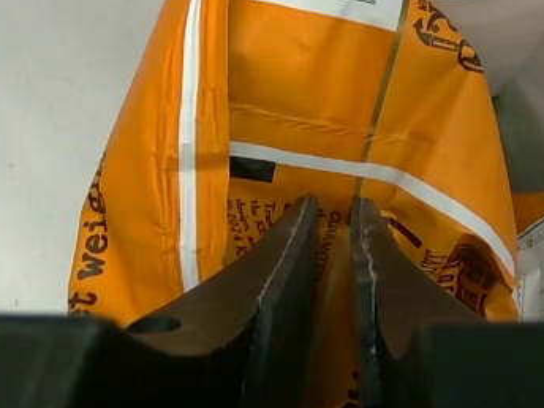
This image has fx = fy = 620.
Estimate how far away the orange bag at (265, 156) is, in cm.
14.2
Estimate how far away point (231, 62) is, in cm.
13.8
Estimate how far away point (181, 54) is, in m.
0.132
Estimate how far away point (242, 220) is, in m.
0.138
